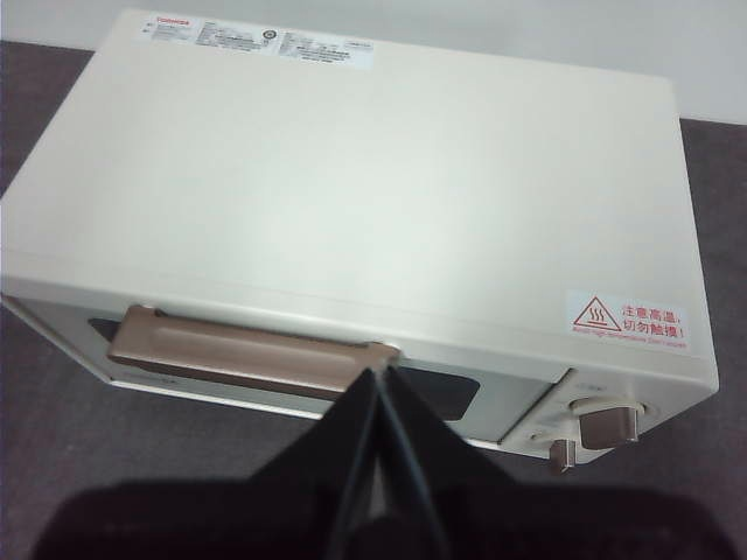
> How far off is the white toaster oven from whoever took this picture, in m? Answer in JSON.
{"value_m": 0.269}
